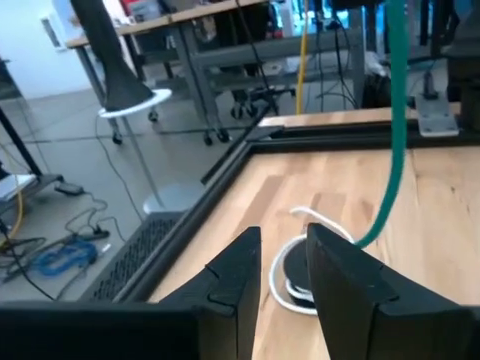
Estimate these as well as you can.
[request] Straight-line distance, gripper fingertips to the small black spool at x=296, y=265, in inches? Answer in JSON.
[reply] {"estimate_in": 7.9}
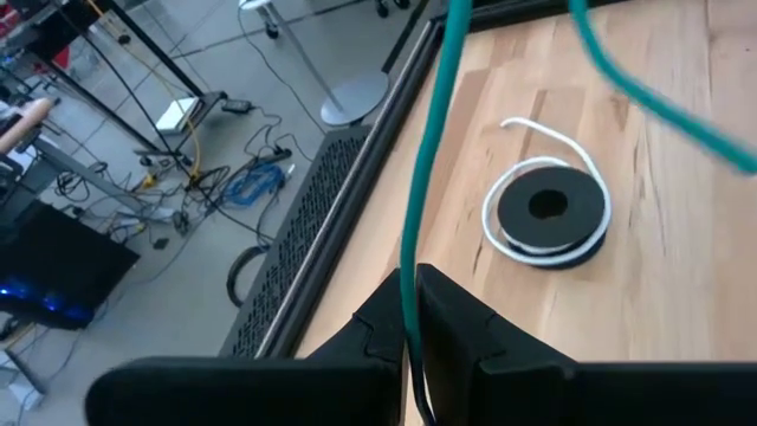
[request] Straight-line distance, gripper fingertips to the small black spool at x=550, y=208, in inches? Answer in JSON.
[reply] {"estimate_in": 7.5}
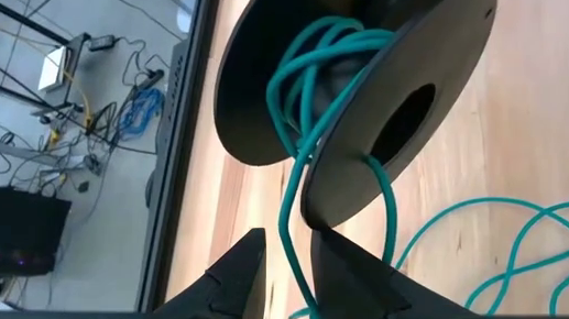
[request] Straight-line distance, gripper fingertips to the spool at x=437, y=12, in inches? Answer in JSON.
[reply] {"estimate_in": 2.8}
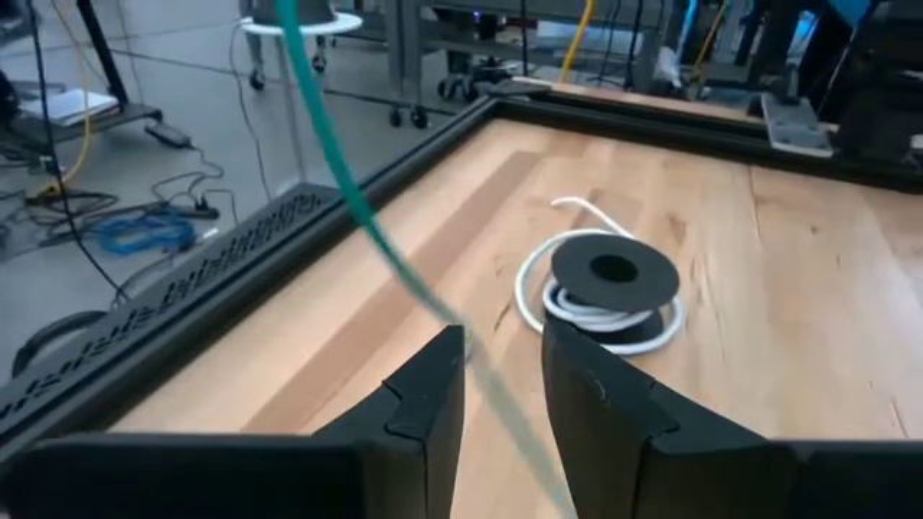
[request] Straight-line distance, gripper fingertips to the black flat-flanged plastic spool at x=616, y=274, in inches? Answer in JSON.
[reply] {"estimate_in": 6.7}
